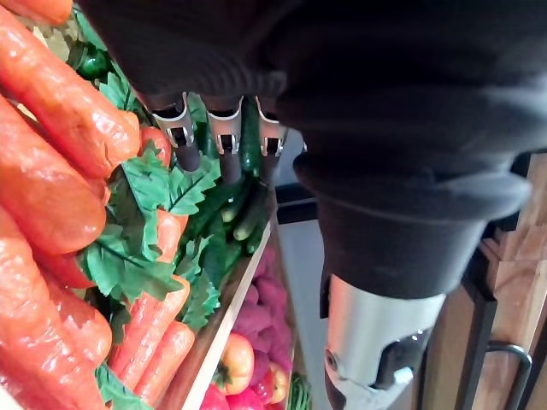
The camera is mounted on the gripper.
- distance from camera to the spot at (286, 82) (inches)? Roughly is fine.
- 2 inches
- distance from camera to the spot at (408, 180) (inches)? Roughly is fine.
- 2 inches
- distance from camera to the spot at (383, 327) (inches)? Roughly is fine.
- 3 inches
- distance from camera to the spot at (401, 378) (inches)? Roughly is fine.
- 3 inches
